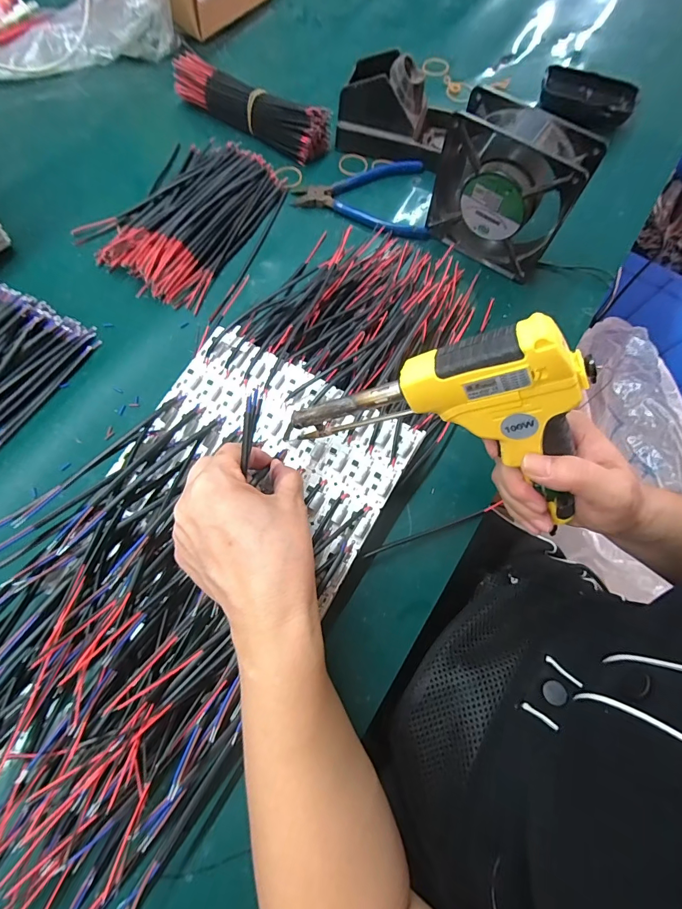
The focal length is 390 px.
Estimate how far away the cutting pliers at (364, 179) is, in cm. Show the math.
Opposite edges: (295, 193), (429, 235)
Physical size parallel to the image plane ~ 15.4 cm
Apparent size = sqrt((429 - 295)**2 + (235 - 193)**2) = 140 px
Depth = focal length * physical size / apparent size = 390 * 15.4 / 140 = 42.9 cm
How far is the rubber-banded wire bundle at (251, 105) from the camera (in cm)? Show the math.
Opposite edges: (173, 77), (329, 144)
Physical size parallel to the image plane ~ 19.6 cm
Apparent size = sqrt((329 - 173)**2 + (144 - 77)**2) = 170 px
Depth = focal length * physical size / apparent size = 390 * 19.6 / 170 = 45.0 cm
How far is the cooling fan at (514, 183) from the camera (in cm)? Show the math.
Opposite edges: (541, 109), (468, 257)
Physical size parallel to the image plane ~ 15.0 cm
Apparent size = sqrt((541 - 468)**2 + (257 - 109)**2) = 165 px
Depth = focal length * physical size / apparent size = 390 * 15.0 / 165 = 35.5 cm
